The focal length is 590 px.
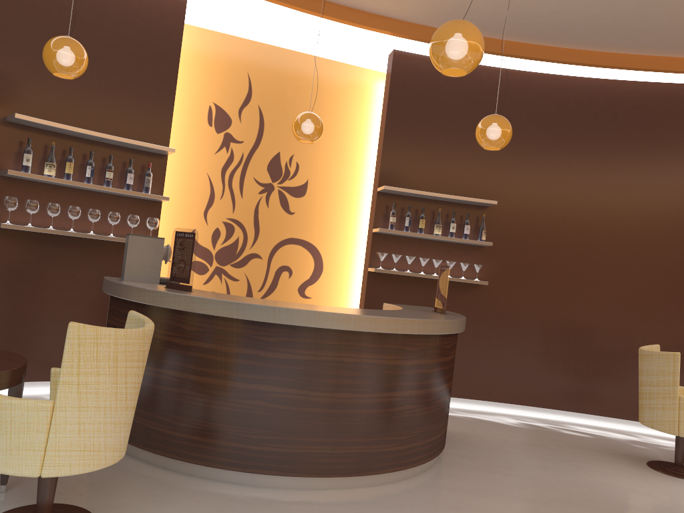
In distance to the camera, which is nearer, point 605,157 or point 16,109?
point 16,109

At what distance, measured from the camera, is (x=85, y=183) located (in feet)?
16.4

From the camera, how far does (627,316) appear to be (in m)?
6.45

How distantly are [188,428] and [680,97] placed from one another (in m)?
6.09

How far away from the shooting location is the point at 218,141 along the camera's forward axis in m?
6.55

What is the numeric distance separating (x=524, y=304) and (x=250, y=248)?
3.12m

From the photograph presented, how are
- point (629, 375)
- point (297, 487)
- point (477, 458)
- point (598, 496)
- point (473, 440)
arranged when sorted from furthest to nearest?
point (629, 375) > point (473, 440) > point (477, 458) > point (598, 496) > point (297, 487)

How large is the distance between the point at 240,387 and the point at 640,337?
479cm

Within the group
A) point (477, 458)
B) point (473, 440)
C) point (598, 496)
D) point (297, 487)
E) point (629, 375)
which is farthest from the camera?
point (629, 375)

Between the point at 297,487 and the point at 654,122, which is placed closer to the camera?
the point at 297,487

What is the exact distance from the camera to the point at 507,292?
657cm

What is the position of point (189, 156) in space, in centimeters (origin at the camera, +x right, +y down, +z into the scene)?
(-166, -109, 645)

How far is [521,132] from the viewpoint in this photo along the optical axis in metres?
6.60

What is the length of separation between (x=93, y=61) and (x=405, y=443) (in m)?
4.15

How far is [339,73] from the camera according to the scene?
7026mm

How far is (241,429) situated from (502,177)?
170 inches

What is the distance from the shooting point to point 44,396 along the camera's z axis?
5.01m

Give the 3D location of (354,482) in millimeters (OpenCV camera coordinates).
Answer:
(78, 1425, 3734)

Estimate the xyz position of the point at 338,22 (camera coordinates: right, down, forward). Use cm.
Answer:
(-3, -238, 603)

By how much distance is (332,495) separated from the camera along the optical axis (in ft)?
11.8

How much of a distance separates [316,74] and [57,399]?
5297 mm

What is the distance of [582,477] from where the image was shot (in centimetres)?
452

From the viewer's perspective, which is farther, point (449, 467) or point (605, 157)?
point (605, 157)
